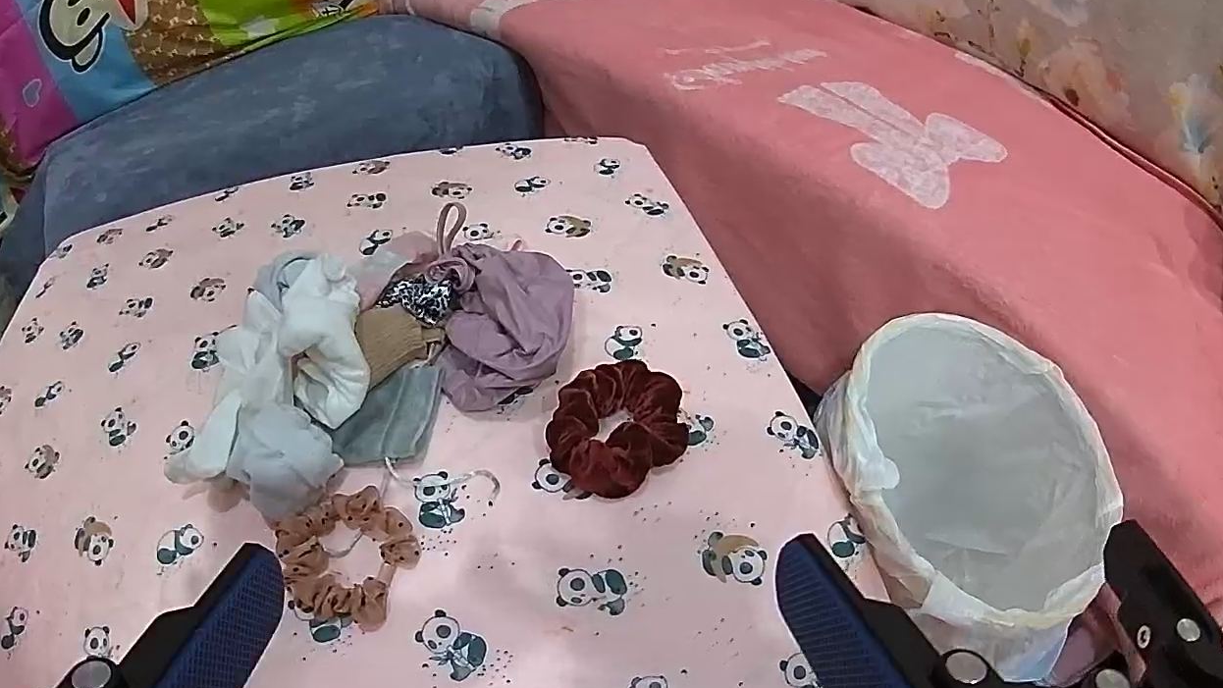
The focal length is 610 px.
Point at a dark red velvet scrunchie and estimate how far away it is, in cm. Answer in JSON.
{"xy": [612, 464], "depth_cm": 31.0}
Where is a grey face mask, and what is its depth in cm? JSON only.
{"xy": [395, 420], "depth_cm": 34.3}
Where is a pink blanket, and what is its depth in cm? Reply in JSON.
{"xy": [869, 177], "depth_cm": 46.0}
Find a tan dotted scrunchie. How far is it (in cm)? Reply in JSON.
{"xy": [318, 593], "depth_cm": 28.0}
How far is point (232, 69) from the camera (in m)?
0.836
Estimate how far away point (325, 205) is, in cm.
50.7
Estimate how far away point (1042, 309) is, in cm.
35.7
